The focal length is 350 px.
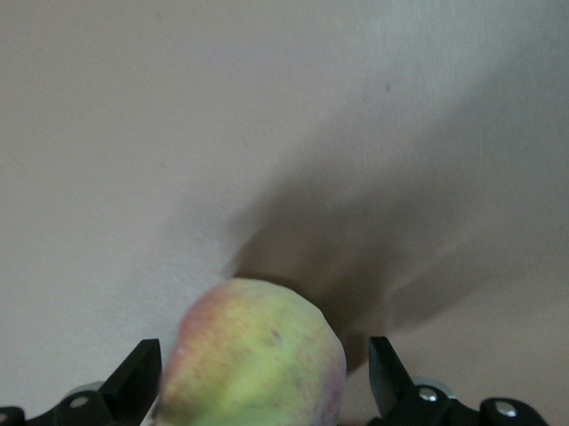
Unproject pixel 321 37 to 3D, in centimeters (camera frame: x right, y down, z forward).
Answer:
(1.6, -7.3, 14.6)

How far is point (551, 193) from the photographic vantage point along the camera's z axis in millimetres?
140

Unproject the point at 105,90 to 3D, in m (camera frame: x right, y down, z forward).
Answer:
(-0.087, -0.060, 0.172)

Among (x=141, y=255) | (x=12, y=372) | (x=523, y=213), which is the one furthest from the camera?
(x=12, y=372)

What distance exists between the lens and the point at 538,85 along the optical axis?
133 mm

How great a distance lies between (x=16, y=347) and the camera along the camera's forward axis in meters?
0.22

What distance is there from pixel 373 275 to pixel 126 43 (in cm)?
15.8

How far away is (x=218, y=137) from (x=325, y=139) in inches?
1.96

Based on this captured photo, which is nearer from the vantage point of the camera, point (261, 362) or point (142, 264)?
point (261, 362)

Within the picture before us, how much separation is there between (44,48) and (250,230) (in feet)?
0.44

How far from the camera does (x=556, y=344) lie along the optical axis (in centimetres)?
15.2

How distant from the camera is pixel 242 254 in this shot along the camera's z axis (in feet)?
0.57

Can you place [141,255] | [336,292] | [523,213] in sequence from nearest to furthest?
1. [523,213]
2. [336,292]
3. [141,255]

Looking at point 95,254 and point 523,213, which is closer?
point 523,213

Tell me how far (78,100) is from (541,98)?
0.21 m

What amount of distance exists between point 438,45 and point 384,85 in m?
0.03

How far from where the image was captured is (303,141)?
15.7 cm

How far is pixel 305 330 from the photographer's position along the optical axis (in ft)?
0.44

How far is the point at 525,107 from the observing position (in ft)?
0.44

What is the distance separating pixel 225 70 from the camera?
0.517 feet

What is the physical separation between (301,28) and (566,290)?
157 millimetres

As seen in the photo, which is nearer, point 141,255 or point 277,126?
point 277,126

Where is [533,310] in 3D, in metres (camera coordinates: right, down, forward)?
(0.109, 0.043, 0.151)
